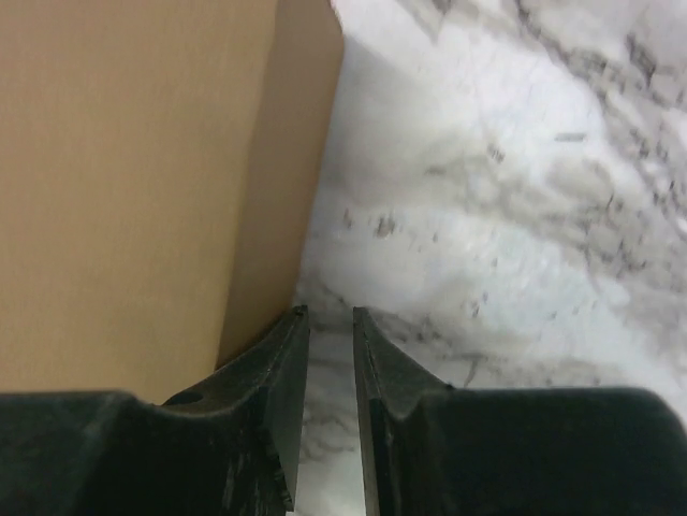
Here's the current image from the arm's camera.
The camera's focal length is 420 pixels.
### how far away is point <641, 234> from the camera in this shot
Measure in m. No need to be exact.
0.13 m

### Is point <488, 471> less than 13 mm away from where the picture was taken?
No

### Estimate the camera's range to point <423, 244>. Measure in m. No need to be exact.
0.14 m

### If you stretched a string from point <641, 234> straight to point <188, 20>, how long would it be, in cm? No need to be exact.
14 cm

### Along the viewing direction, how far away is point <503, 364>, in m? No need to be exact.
0.15 m

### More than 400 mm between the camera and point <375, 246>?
No

